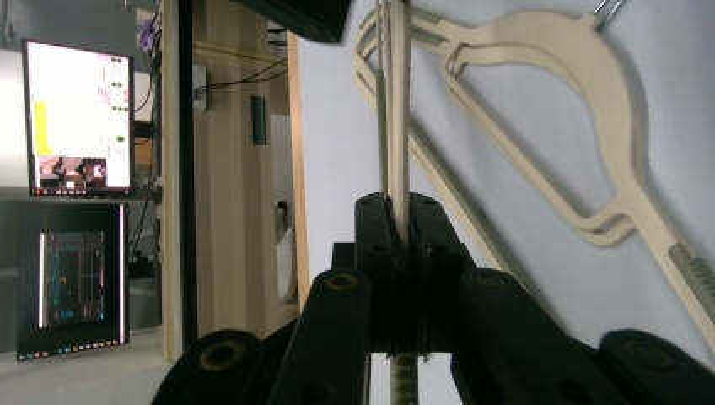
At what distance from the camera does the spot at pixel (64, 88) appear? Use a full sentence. The z-distance from the camera to the spot at pixel (64, 88) is 148.9 centimeters.
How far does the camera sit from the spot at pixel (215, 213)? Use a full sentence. The estimated depth of the spot at pixel (215, 213) from the camera is 141.8 centimeters.
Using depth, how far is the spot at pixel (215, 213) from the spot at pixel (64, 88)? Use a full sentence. In the real scene, the spot at pixel (215, 213) and the spot at pixel (64, 88) are separated by 82.8 centimeters, point to point.
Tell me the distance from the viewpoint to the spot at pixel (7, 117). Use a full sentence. The spot at pixel (7, 117) is at a depth of 188.5 centimeters.
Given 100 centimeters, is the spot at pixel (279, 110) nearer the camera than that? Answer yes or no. no
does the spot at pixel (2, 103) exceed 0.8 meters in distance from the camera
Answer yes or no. yes
